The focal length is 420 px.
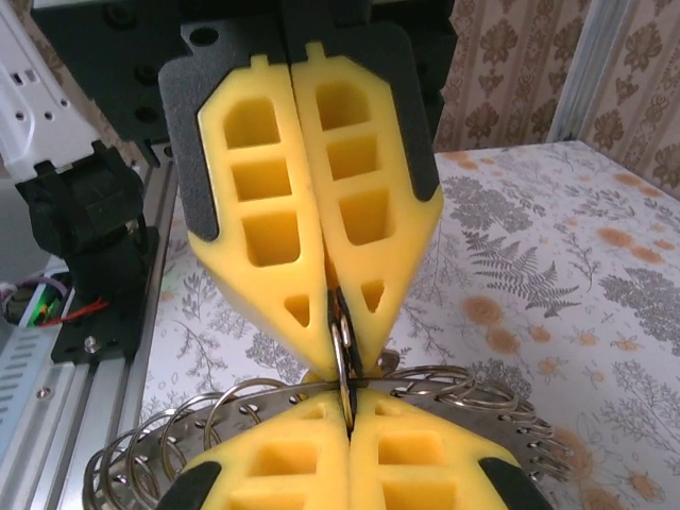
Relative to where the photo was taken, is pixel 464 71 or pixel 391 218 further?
pixel 464 71

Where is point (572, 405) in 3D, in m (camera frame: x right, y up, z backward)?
(0.187, -0.123, -0.335)

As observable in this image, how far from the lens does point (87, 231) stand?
0.35 meters

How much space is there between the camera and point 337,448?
67 millimetres

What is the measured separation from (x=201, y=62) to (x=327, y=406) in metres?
0.07

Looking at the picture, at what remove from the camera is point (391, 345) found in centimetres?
38.2

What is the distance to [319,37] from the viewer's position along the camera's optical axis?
8.6cm

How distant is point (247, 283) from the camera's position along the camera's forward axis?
0.261 ft

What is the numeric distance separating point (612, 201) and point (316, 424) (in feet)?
2.14

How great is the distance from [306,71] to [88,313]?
1.325 ft

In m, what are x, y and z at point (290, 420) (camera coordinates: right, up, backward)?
(-0.010, -0.031, -0.077)

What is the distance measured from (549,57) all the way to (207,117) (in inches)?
32.67

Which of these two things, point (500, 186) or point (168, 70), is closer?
point (168, 70)

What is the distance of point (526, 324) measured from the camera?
0.40 metres

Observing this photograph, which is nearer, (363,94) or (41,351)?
(363,94)

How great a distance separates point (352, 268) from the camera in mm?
82

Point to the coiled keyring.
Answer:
(245, 408)

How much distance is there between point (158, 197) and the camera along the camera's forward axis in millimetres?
588
